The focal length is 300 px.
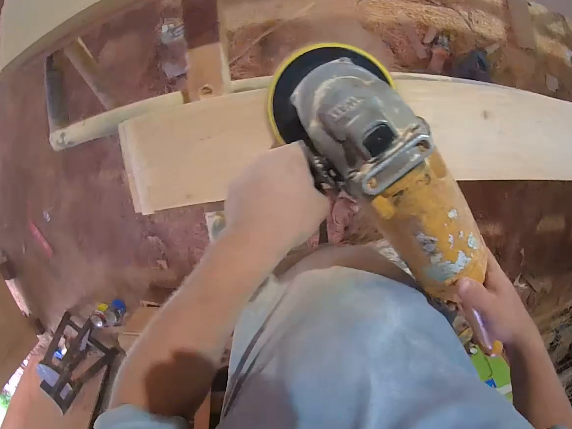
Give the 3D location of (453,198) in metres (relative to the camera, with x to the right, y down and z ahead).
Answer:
(0.172, -0.020, 0.278)

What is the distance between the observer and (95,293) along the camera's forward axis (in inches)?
59.37

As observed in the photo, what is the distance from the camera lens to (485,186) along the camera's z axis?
1.274 m

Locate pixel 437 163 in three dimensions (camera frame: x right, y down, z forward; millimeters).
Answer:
(147, -52, 267)

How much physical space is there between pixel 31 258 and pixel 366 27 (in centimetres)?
220.2

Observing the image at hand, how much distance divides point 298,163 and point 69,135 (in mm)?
502

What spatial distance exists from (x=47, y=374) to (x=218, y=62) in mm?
1677

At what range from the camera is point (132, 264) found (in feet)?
4.668

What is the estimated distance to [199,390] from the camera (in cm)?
24.3

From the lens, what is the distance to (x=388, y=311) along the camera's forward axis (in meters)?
0.285

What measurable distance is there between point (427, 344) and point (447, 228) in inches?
4.74

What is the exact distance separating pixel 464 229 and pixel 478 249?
1.49 inches

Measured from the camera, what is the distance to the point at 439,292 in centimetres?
30.9

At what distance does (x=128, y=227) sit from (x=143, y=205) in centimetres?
108.1

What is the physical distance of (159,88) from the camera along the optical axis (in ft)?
3.538

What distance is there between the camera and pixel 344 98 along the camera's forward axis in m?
0.276

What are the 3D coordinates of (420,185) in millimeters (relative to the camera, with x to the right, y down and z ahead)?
(126, -30, 265)

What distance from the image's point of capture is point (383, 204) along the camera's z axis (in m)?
0.280
